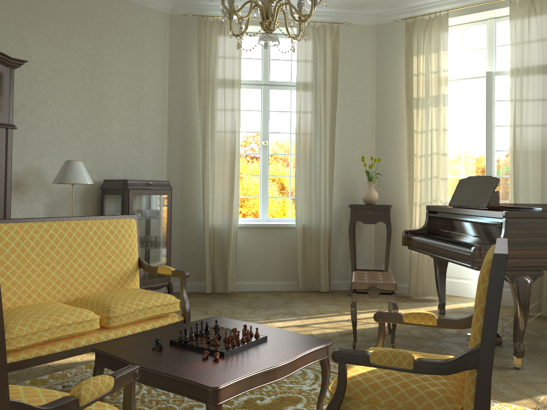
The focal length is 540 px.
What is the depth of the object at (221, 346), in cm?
279.9
